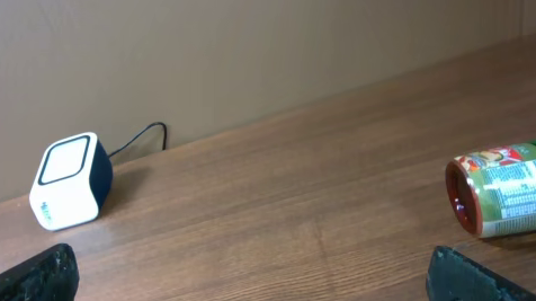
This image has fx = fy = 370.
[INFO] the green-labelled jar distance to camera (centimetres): 26.3
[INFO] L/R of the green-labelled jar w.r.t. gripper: right
